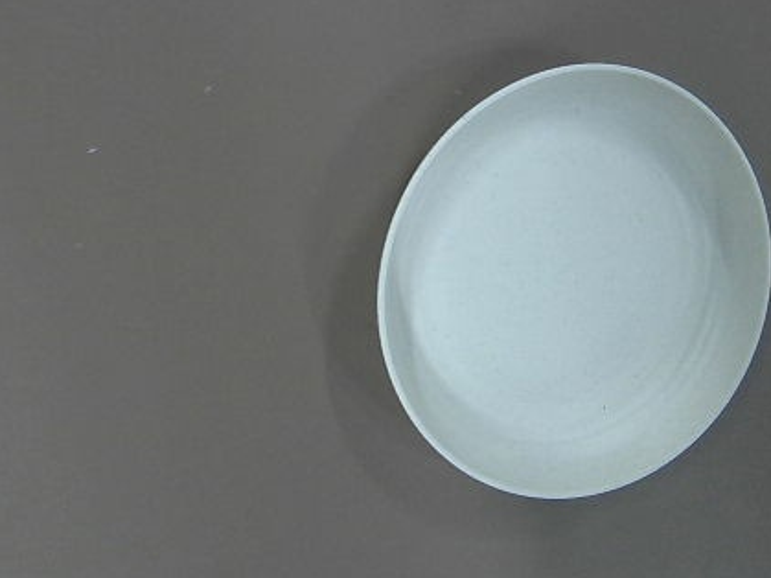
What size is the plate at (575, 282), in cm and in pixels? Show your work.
Real size ≈ 20.2 cm
Opposite edges: (574, 67), (574, 496)
Apparent size = 496 − 67 = 429 px
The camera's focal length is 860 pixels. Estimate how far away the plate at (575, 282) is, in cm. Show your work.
Distance = focal length × real size ÷ apparent size = 860 × 20.2 ÷ 429 = 40.5 cm
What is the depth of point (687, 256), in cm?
43.3
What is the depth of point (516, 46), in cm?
40.3
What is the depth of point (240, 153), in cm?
37.3
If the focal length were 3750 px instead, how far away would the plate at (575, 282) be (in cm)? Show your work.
Distance = focal length × real size ÷ apparent size = 3750 × 20.2 ÷ 429 = 176.6 cm
